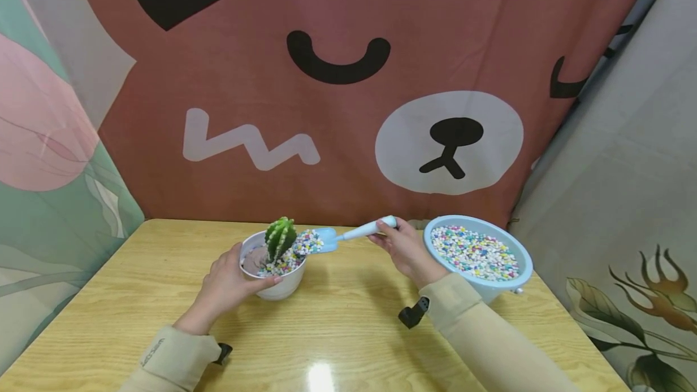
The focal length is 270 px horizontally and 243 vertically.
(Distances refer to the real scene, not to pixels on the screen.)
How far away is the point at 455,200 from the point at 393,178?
7.65 inches

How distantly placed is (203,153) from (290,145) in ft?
0.616

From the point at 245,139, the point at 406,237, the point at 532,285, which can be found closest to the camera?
the point at 406,237

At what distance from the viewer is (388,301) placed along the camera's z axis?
0.557 metres

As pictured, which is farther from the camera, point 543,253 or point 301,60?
point 543,253

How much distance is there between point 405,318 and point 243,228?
0.481 meters

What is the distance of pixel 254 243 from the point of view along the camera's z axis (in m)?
0.541

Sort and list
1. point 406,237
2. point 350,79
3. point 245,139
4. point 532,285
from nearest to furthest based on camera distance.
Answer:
point 406,237
point 350,79
point 245,139
point 532,285

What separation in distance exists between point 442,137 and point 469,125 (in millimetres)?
58

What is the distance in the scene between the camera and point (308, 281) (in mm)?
584

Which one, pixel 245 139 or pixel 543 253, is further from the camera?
pixel 543 253

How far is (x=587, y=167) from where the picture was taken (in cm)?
55.9

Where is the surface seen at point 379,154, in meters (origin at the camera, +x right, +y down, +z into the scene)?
(0.070, -0.104, 0.608)

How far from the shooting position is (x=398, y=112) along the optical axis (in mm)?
553

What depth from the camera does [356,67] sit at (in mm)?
492

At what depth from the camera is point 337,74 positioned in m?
0.494

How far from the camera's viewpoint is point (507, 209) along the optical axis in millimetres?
752

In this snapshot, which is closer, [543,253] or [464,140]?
[464,140]

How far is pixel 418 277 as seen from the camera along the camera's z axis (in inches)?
16.50

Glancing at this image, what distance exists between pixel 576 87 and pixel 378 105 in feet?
1.448

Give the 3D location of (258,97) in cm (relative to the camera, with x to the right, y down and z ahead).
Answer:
(-17.4, -20.9, 50.9)

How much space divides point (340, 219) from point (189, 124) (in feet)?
1.431

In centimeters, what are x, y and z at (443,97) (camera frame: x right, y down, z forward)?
(18.8, -21.7, 53.1)
